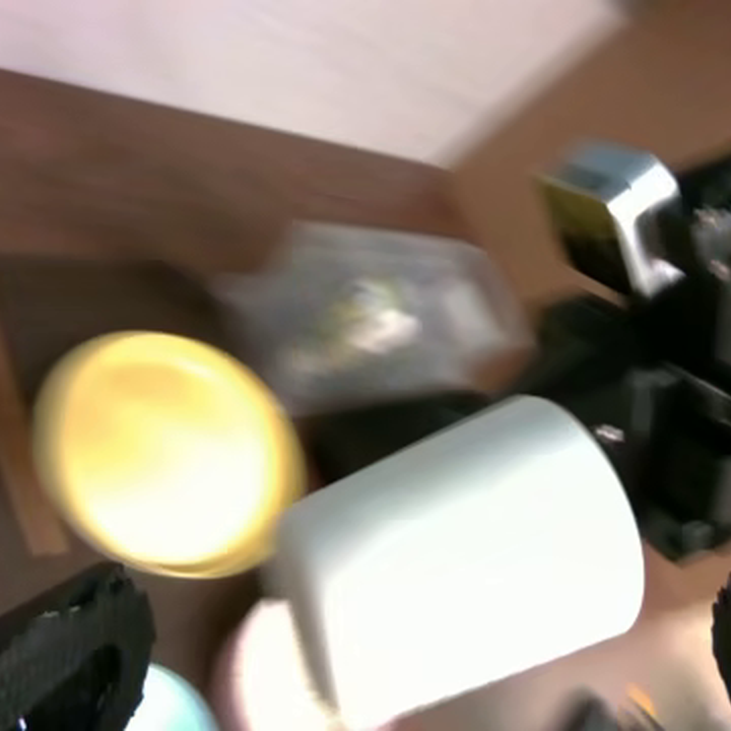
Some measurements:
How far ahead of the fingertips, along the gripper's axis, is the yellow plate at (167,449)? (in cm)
32.8
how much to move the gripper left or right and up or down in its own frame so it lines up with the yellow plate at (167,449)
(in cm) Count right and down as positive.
[-18.7, 19.1]
